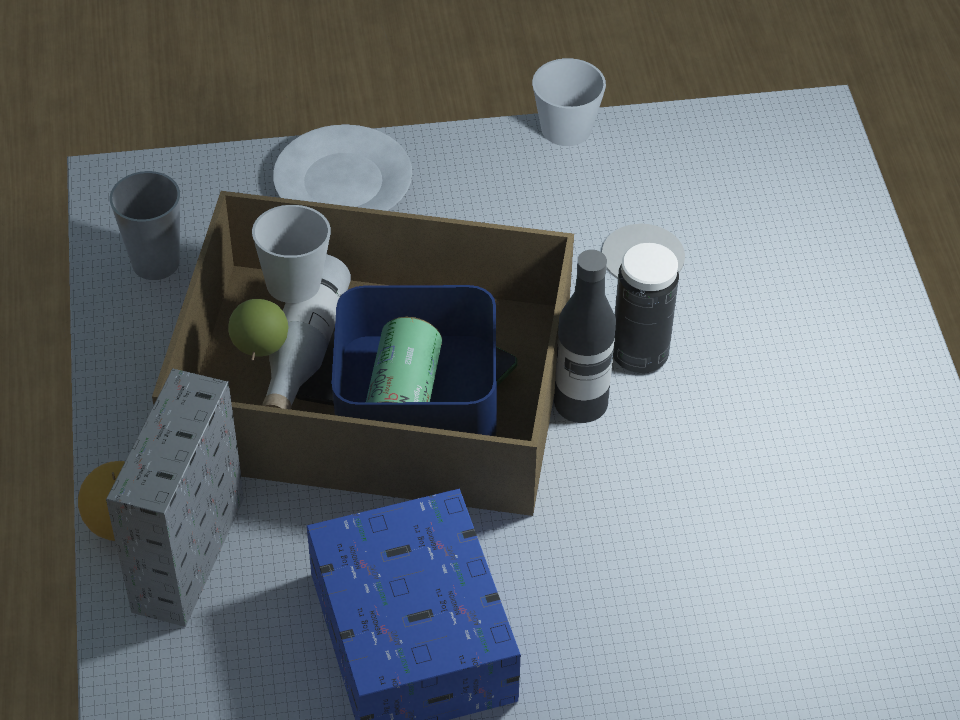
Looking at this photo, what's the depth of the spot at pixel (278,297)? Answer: about 7 feet
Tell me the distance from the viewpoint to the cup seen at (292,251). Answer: about 7 feet
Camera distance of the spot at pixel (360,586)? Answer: about 6 feet
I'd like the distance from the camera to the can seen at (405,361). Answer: about 7 feet
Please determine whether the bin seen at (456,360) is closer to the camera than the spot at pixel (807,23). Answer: yes
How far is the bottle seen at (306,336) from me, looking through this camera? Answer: about 7 feet
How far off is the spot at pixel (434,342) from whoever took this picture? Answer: about 7 feet
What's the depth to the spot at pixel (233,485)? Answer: about 7 feet
